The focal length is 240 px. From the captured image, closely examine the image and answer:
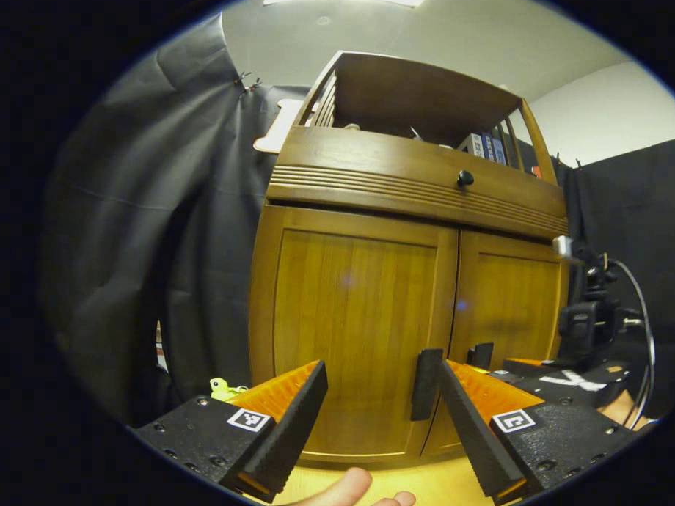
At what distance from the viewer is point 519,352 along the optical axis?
263 mm

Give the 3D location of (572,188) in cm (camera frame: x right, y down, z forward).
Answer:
(120.7, -41.4, 71.9)

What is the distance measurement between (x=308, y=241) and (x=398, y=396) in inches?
10.23

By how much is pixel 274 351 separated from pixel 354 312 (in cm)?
11.4

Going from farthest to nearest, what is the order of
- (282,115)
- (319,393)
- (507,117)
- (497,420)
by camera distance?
(282,115) → (507,117) → (319,393) → (497,420)

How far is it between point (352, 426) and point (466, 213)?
385 mm

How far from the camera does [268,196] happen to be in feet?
0.932

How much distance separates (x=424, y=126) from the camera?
64.6cm

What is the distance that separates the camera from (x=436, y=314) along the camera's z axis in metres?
0.269

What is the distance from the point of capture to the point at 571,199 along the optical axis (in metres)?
0.720

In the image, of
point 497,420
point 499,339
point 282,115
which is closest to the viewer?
point 497,420

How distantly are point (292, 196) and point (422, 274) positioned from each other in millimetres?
199

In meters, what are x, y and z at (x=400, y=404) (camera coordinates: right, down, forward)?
(0.074, 0.238, 0.252)

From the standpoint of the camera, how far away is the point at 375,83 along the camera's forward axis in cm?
50.1

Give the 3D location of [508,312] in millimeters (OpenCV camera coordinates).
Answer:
(252, 103, 274)

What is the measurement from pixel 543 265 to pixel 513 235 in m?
0.092

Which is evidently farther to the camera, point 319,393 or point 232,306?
point 232,306

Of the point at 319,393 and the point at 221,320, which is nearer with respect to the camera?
the point at 319,393

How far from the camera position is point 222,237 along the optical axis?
0.677 metres

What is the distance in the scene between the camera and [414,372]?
259mm

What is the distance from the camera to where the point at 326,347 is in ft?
0.864

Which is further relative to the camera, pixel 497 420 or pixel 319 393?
pixel 319 393

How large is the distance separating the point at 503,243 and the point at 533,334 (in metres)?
0.192
